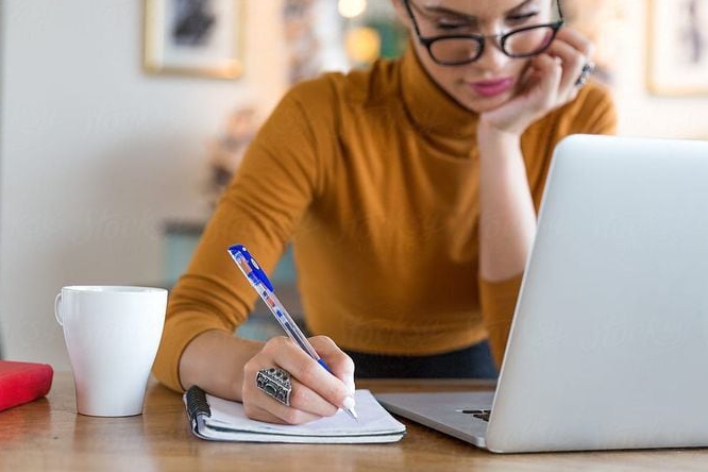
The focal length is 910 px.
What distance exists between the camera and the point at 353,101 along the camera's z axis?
1320 millimetres

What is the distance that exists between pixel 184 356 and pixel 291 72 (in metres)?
2.29

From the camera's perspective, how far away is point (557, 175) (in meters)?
0.61

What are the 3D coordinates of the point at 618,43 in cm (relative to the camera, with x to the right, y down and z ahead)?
(94, -69, 327)

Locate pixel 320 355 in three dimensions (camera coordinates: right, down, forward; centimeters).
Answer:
(-3, 10, 75)

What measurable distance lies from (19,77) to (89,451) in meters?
2.57

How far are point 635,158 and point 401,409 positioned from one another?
34 cm

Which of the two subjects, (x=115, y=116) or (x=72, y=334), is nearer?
(x=72, y=334)

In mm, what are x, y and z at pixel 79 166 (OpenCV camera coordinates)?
(-912, -231, 3012)

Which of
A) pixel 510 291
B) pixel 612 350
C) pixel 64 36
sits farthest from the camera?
pixel 64 36

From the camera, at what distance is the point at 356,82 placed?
1347 mm

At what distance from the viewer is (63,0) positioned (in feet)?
9.71

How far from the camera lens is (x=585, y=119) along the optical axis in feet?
4.45

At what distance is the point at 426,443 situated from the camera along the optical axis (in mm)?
719

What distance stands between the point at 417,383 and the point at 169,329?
0.96 feet

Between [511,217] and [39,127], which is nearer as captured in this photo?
[511,217]

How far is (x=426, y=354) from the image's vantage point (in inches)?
55.4

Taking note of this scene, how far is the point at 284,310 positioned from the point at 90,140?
8.05 feet

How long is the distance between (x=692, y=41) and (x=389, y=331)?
94.1 inches

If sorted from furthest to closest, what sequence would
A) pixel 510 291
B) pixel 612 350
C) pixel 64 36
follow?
1. pixel 64 36
2. pixel 510 291
3. pixel 612 350

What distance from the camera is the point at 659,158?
620 millimetres

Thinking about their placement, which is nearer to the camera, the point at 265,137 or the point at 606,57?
the point at 265,137

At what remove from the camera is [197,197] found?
3.06 m
